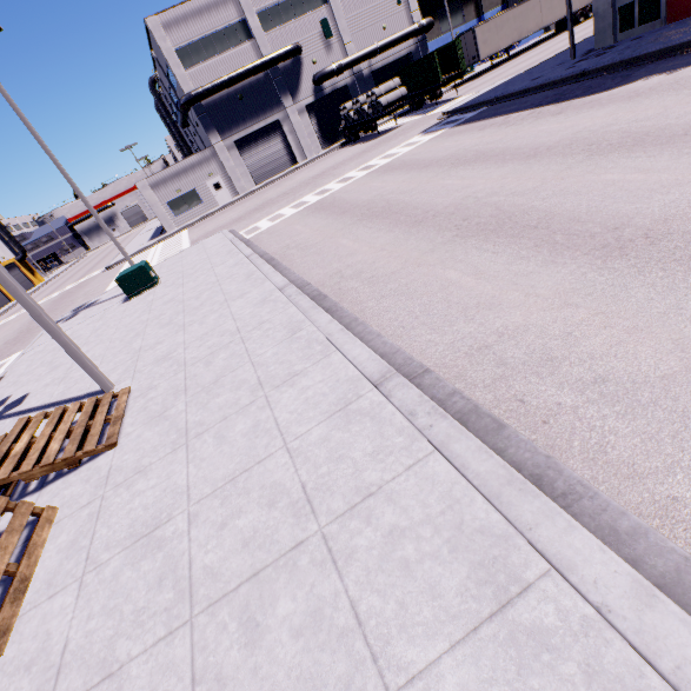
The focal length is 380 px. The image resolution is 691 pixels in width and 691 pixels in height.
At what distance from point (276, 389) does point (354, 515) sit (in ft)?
8.35

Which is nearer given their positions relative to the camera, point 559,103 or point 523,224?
point 523,224

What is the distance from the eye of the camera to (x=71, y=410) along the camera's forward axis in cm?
698

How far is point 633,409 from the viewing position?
3339mm

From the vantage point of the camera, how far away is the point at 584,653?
2.06 m

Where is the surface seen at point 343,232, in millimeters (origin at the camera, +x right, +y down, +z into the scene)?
(-91, -3525, 11697)

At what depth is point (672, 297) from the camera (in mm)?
4190

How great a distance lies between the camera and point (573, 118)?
11.5 meters

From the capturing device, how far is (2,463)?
609 centimetres

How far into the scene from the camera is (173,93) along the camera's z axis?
39.6 meters

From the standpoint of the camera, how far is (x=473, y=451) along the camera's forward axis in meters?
3.28

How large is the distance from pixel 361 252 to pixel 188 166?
1310 inches

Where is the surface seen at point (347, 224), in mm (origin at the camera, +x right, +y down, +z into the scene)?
(58, -3968, 12274)

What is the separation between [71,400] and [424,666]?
9350 millimetres

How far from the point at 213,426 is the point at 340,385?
195 centimetres

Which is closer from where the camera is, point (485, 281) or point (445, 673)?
point (445, 673)

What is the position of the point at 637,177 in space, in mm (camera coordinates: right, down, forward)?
(5162, -2987, 6774)

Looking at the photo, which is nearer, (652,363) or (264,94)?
(652,363)

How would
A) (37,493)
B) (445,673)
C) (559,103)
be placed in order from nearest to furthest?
(445,673)
(37,493)
(559,103)

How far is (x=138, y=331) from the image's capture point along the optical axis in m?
11.1

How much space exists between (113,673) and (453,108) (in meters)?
27.3

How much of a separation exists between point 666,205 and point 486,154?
25.2ft

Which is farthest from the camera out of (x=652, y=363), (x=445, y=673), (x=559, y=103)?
(x=559, y=103)
